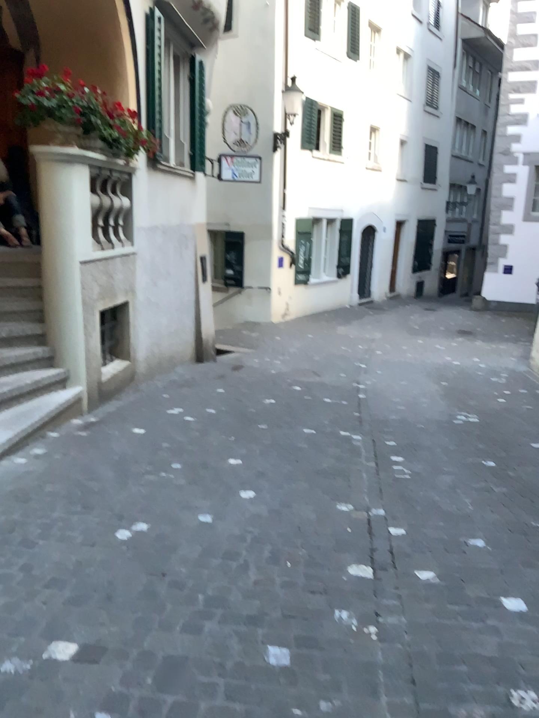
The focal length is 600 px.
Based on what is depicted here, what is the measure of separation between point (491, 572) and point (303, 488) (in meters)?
1.35

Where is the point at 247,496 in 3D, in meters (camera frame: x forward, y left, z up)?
(3.65, 0.13, -0.88)

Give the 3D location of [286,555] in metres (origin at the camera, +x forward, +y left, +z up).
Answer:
(2.91, -0.09, -0.99)

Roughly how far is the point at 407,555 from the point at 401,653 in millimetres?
844

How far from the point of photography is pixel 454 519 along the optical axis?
349cm

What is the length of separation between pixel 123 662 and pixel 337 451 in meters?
2.97

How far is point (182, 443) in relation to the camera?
4645 millimetres

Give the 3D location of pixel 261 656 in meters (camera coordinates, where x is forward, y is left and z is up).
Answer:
(2.10, 0.03, -1.07)

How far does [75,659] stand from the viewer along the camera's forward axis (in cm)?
200

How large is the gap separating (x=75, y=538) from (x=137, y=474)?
995mm

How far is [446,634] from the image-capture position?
2.30 meters

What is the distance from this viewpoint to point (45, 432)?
465 cm

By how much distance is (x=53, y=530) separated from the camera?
9.74ft

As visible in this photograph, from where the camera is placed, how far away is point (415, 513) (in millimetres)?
3559

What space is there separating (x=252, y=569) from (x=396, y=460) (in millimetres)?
2142

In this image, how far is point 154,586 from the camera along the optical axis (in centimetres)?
251

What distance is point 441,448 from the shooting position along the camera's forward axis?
16.1 ft
